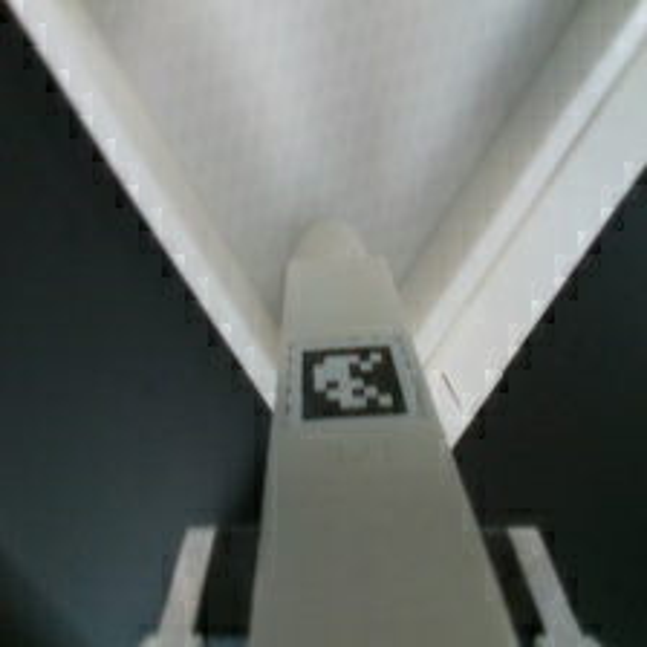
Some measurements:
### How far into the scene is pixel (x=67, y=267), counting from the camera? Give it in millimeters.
160 millimeters

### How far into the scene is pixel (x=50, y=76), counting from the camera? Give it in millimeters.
147 millimeters

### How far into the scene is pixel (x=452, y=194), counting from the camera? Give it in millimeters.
174 millimeters

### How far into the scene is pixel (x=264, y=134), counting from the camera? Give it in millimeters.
159 millimeters

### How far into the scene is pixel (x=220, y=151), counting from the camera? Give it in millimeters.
158 millimeters

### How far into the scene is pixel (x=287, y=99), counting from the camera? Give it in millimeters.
158 millimeters

